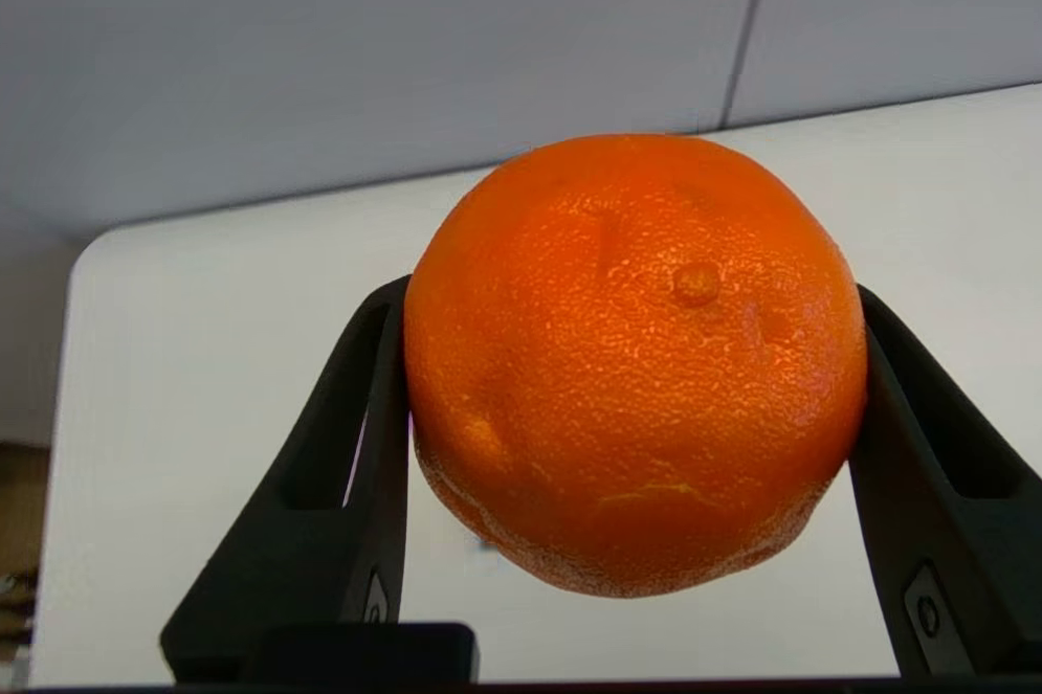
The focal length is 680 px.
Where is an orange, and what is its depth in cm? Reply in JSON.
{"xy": [636, 344], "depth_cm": 8.1}
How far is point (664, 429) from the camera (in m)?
0.079
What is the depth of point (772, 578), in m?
0.323
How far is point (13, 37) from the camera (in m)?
0.263
